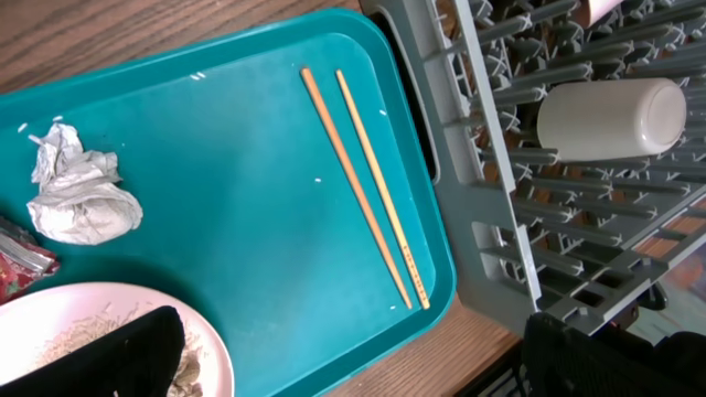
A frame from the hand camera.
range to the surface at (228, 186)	27.9 cm.
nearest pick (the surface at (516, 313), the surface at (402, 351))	The surface at (516, 313).
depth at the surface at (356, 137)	31.2 cm.
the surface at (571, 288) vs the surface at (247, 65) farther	The surface at (571, 288).
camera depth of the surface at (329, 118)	29.7 cm.
